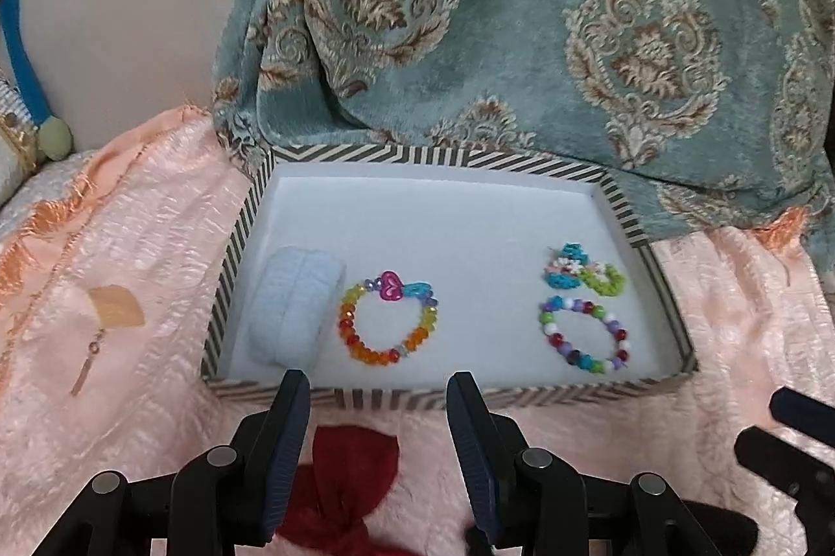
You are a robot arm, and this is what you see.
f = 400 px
For the pale blue scrunchie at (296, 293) to end up at the striped tray at (469, 158), does it shift right or left?
A. right B. left
A.
Is the pale blue scrunchie less broad than 0.03m?
A. No B. Yes
A.
To reach the pale blue scrunchie in this image, which way should the striped tray at (469, 158) go vertically?
A. down B. up
A.
